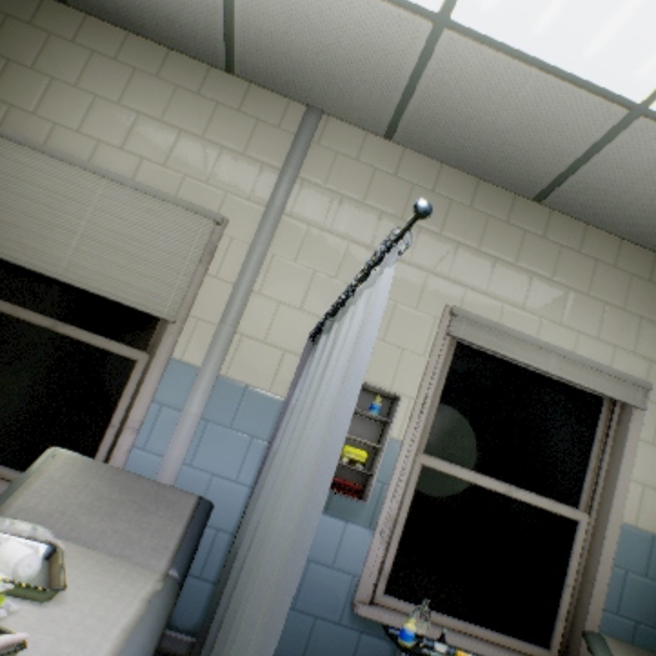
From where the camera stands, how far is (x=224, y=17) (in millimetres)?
3109

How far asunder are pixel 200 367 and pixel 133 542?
1.01 meters

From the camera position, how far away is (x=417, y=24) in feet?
8.86

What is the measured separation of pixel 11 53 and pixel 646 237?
12.7 ft

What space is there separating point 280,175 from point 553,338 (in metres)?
1.88

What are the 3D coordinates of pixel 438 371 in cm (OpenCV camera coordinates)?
(64, 25, 329)

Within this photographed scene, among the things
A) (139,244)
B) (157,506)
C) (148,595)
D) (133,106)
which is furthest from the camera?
(133,106)

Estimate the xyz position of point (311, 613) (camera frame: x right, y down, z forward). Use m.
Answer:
(-0.08, 1.47, 2.92)

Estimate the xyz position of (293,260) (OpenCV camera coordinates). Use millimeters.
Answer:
(-192, -375, 3337)

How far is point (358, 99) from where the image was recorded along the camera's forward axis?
10.9 ft

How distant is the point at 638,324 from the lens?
141 inches

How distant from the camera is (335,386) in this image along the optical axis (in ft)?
5.40

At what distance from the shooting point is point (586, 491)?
11.3 ft

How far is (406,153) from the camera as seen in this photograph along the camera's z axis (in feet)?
11.8

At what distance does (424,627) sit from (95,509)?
1.44 m

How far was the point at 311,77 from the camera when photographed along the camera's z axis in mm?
3288

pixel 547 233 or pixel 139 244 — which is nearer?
pixel 139 244

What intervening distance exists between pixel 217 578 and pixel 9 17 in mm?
3301

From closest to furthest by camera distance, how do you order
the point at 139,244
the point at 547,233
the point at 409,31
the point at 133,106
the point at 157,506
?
the point at 157,506
the point at 409,31
the point at 139,244
the point at 133,106
the point at 547,233

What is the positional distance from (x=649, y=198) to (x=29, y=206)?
11.0 feet

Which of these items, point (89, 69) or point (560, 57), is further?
point (89, 69)

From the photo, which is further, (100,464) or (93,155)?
(93,155)

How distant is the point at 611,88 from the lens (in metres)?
2.64
